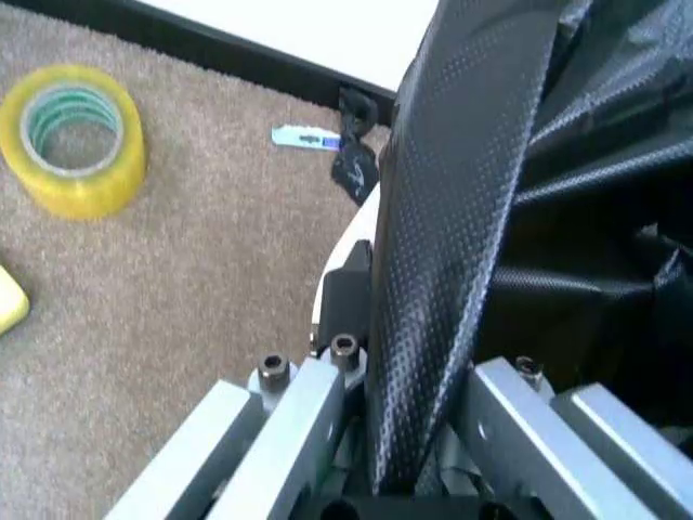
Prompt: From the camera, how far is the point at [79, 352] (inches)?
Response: Approximately 13.6 in.

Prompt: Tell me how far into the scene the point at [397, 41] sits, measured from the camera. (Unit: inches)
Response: Looks like 18.2 in.

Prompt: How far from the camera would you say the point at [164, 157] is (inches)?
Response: 17.1 in.

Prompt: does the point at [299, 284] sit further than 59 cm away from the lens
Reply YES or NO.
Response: NO

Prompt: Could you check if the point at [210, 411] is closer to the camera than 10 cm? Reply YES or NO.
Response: YES

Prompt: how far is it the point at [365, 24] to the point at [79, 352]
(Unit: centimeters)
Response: I get 42.5 cm.

